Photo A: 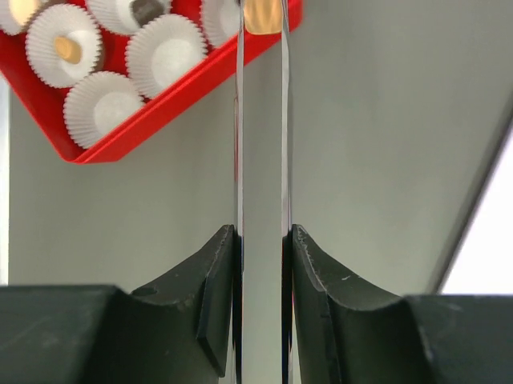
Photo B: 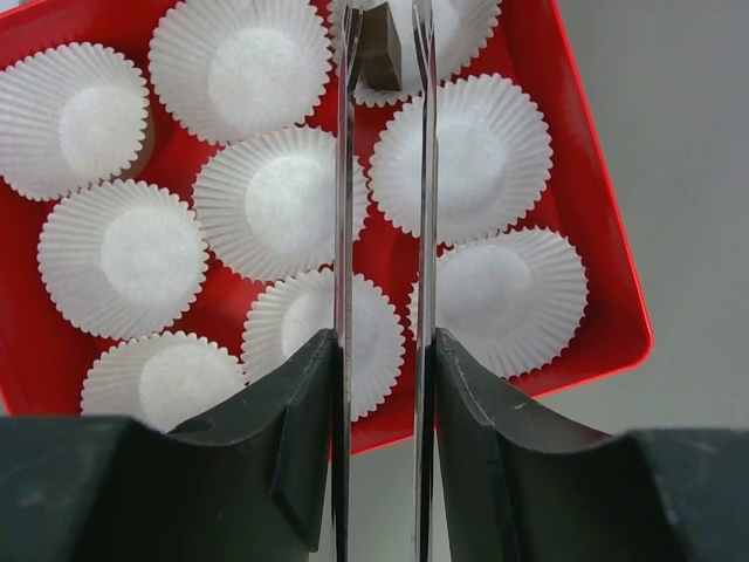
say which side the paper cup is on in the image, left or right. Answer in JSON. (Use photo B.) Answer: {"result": "left"}
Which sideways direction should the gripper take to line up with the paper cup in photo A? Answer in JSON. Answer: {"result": "left"}
